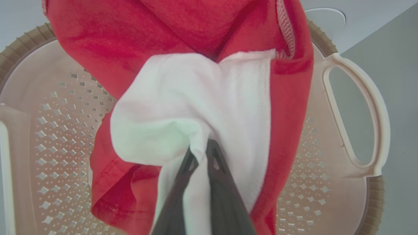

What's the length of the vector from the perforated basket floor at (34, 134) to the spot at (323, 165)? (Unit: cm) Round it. 27
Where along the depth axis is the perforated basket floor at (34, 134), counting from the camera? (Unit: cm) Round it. 16
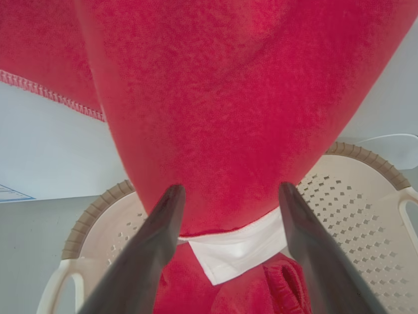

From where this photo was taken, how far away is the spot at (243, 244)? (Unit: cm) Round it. 19
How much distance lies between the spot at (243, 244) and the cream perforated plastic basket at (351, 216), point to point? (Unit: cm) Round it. 11
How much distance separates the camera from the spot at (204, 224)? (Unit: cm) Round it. 17
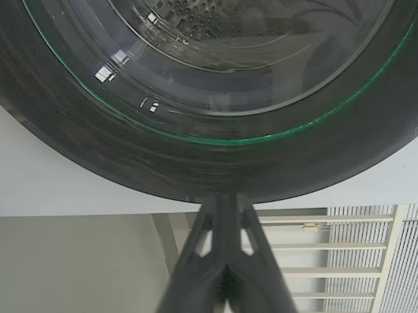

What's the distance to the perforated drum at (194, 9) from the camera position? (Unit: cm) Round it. 36
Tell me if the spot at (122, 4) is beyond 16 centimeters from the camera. yep
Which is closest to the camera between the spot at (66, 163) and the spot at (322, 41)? spot at (322, 41)
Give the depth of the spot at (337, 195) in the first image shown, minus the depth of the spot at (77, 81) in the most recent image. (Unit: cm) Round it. -19
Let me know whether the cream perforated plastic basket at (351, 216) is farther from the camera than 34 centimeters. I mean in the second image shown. nope
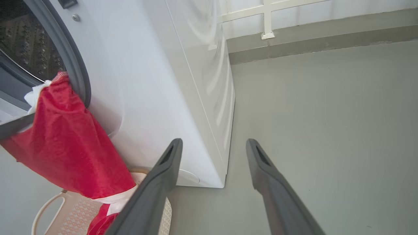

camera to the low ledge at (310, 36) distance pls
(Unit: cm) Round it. 80
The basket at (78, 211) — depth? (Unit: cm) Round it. 41
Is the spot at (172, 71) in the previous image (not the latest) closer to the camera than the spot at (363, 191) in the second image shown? nope
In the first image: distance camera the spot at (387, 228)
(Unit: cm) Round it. 29
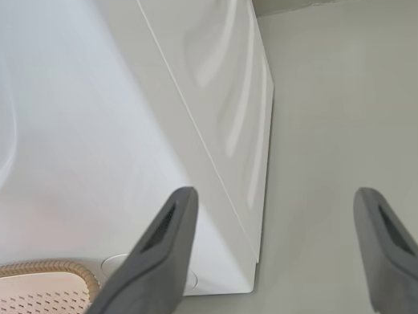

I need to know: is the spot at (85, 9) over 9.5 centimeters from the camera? yep
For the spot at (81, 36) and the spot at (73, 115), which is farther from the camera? spot at (73, 115)
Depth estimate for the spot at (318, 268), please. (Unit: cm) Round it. 47
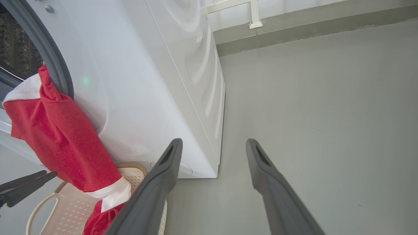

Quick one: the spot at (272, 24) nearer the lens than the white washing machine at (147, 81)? nope
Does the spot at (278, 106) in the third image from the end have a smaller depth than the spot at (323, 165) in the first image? nope
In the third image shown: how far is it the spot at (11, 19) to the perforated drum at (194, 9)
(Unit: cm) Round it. 16
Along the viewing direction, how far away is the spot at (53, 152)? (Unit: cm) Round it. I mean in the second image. 21
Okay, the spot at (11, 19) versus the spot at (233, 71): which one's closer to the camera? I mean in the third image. spot at (11, 19)
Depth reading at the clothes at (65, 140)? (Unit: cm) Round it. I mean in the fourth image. 27
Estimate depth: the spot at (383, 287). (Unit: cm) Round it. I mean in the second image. 20
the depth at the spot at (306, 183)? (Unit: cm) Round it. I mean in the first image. 19
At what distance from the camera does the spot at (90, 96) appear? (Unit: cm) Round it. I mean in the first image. 19
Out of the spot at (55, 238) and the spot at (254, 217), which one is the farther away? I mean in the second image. spot at (55, 238)
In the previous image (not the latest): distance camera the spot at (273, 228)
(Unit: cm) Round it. 53
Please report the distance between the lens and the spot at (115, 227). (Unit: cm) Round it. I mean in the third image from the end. 5
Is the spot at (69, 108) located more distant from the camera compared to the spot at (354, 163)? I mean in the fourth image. nope
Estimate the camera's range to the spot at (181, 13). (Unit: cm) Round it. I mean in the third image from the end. 22
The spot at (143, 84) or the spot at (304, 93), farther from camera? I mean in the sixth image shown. spot at (304, 93)
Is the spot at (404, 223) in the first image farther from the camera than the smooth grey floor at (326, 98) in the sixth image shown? nope
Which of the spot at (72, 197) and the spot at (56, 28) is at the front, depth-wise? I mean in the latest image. spot at (56, 28)
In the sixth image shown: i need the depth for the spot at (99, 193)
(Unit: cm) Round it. 35
